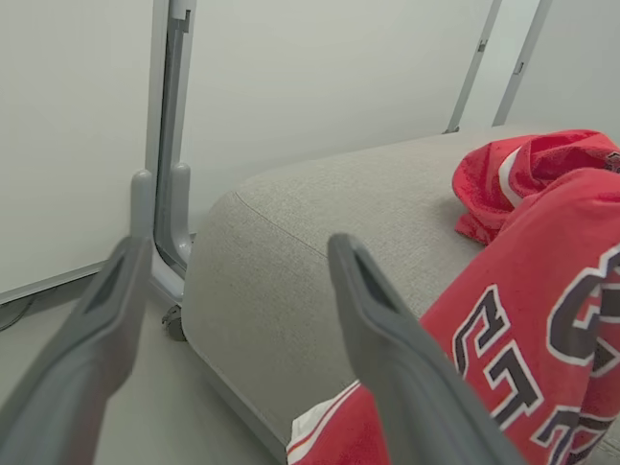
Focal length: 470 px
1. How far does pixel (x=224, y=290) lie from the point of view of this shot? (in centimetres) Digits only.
53.9
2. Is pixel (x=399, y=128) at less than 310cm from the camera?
Yes.
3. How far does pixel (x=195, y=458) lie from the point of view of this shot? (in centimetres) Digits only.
61.0
